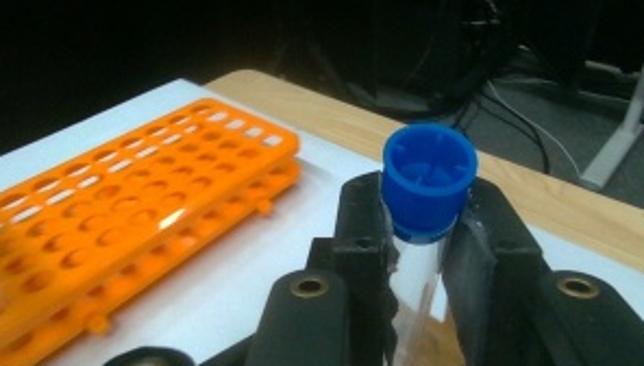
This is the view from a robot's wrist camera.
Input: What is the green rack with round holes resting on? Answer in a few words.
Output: The rack is orange; a white surface.
Input: How much distance separates the camera from the blue-capped tube at (423, 245)? Report lengths in cm.
Output: around 8.1 centimeters
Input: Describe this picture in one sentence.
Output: A black gripper holds a clear tube with a blue cap over a table, where an orange plastic rack full of holes rests on a white surface.
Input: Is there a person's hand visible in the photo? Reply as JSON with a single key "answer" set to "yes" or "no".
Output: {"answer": "no"}
Input: Need to know the nearer one: point (146, 210) or point (401, 199).
Output: point (401, 199)
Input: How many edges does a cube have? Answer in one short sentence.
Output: A cube has twelve edges.
